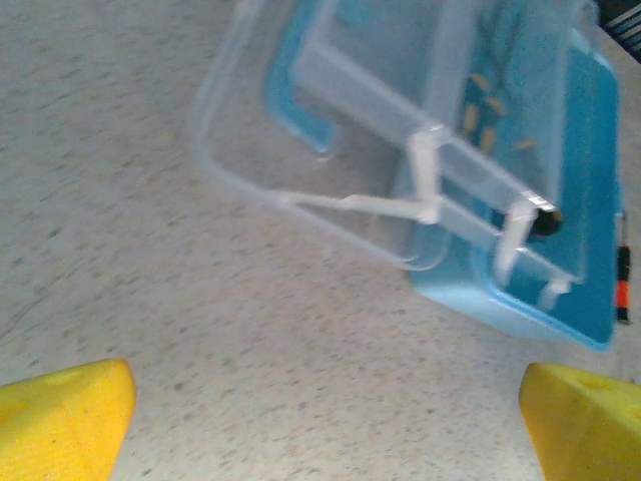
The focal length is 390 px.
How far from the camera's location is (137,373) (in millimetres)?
191

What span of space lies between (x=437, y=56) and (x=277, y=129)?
11.6 cm

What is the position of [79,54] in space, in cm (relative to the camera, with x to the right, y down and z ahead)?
(-12.6, -9.7, 20.2)

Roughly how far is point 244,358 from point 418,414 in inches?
5.33

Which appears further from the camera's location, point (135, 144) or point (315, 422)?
point (315, 422)

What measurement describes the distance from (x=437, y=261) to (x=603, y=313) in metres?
0.16

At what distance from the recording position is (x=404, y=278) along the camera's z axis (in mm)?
286

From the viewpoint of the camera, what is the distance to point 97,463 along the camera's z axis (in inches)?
3.17

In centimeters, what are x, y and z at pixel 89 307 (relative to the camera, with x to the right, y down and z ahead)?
(-11.1, 3.2, 18.6)

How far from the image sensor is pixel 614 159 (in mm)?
327

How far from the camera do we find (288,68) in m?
0.26

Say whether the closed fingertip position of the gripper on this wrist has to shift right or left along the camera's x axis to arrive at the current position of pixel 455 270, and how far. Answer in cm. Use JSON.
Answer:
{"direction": "right", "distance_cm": 8.0}

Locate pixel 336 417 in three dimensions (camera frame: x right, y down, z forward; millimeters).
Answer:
(10, 110, 240)

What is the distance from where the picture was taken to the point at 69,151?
7.57 inches

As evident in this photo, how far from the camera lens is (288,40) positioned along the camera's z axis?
0.27 m

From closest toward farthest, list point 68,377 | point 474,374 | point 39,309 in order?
1. point 68,377
2. point 39,309
3. point 474,374

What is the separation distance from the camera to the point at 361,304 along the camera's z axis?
0.26m

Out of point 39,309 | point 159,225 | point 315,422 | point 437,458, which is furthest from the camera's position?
point 437,458

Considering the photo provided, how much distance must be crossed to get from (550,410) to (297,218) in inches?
7.33

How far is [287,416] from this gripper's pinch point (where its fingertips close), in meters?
0.15

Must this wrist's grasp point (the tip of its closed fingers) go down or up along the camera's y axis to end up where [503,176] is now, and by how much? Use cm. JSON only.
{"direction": "up", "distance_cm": 5.9}

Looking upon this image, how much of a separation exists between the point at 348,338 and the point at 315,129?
139 millimetres

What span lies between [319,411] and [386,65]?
262 millimetres

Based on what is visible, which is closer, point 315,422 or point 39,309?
point 39,309

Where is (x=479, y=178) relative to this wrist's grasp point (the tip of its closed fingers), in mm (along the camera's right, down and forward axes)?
(63, -59, 63)

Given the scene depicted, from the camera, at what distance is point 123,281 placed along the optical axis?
195 mm

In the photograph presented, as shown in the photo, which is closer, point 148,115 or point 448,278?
point 148,115
